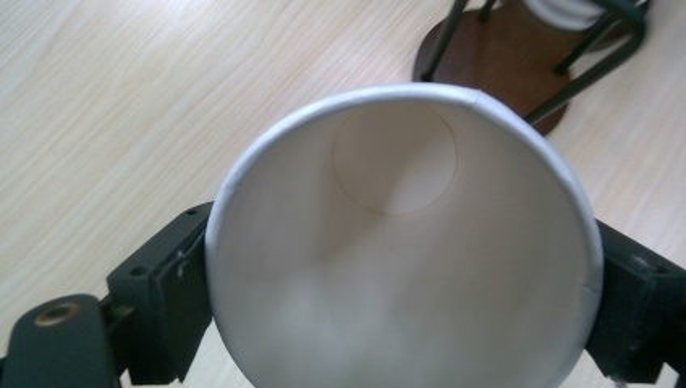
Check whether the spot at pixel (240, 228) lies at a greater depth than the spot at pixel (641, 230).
no

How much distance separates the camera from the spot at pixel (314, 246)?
approximately 11.1 centimeters

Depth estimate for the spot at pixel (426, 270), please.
approximately 11.4 centimeters

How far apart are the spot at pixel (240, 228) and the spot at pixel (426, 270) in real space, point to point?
approximately 6.4 centimeters

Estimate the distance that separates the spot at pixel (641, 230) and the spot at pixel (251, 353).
approximately 25.6 centimeters

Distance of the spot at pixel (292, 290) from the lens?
approximately 9.5 centimeters

